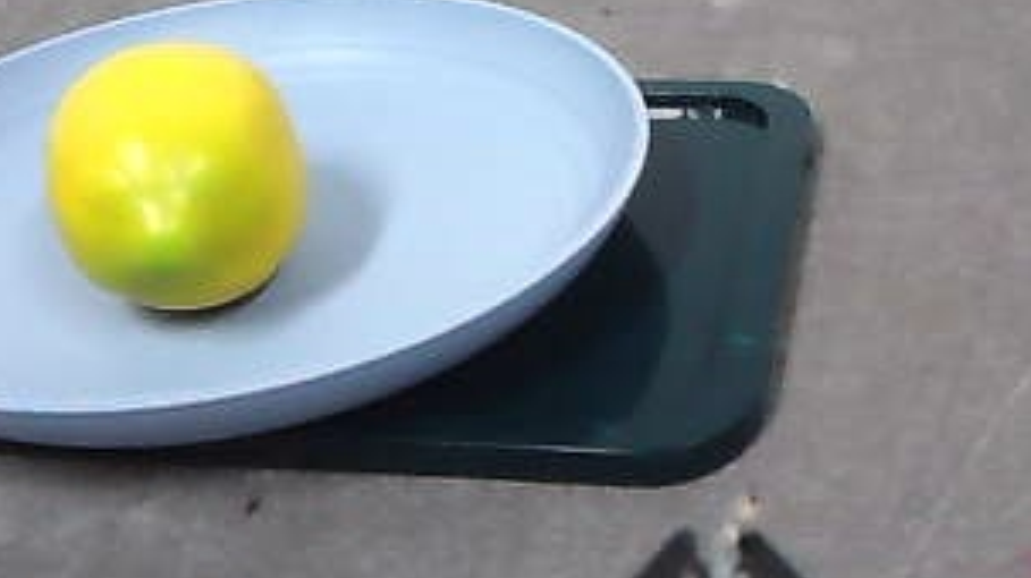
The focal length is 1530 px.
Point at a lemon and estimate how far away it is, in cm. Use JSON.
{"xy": [178, 185], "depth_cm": 32.7}
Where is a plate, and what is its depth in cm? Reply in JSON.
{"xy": [471, 134], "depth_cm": 41.0}
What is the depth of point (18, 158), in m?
0.404
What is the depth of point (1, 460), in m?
0.334
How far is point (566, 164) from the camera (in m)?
0.386
